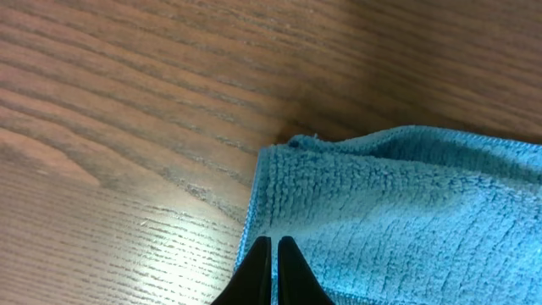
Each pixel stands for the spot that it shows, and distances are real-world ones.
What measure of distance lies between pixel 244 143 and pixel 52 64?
0.111 metres

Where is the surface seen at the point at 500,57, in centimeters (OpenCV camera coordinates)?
(12.1, -5.1, 14.4)

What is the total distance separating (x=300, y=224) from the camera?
13.1 centimetres

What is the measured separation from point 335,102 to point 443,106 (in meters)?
0.058

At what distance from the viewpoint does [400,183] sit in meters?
0.130

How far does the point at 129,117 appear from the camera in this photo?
5.72 inches

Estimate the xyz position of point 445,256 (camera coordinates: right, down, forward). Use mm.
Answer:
(87, 52, 136)

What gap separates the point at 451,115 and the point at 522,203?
0.054 meters

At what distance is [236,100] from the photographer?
5.71 inches

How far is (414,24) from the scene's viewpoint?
144 mm

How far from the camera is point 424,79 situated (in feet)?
0.475

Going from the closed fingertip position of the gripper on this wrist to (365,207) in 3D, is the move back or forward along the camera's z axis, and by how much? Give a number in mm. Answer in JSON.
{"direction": "forward", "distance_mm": 35}

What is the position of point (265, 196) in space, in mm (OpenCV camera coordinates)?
(-3, 20, 128)

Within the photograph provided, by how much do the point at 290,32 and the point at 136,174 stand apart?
0.111 meters

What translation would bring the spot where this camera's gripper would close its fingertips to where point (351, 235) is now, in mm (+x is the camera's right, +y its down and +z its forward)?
(39, 7, 38)

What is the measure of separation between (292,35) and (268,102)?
3.8 cm

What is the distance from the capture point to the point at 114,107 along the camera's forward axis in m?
0.145

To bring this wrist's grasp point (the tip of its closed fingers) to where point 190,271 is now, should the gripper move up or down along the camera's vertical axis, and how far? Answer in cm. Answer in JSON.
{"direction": "down", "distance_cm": 3.0}

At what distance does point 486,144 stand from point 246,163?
12.5 cm

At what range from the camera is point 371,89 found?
0.145 meters

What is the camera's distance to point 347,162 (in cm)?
13.0

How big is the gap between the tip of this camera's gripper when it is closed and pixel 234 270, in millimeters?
60
